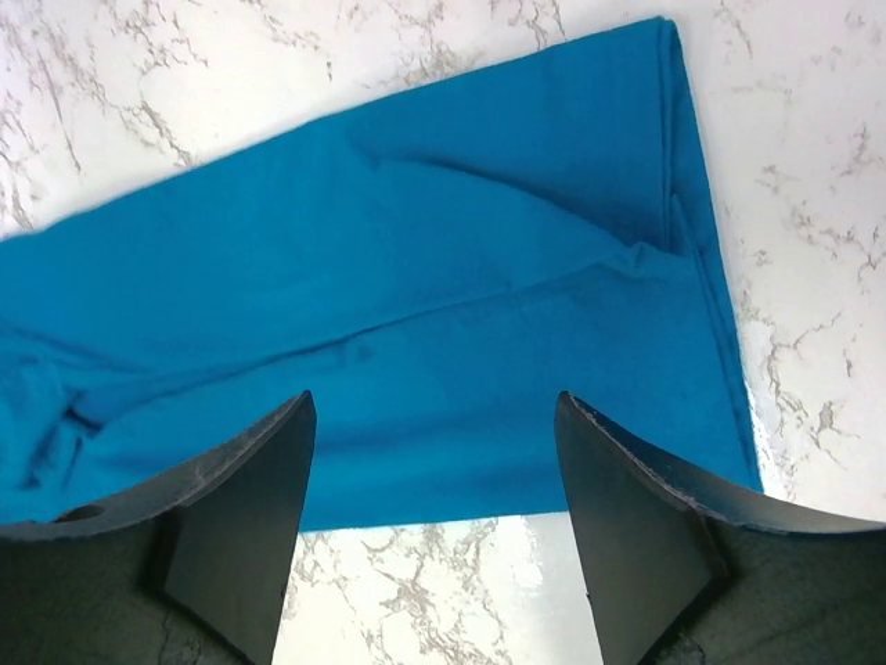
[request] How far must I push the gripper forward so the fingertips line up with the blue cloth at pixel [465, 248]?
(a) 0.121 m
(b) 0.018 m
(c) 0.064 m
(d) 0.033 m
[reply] a
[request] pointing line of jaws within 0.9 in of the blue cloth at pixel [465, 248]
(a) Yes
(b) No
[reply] b
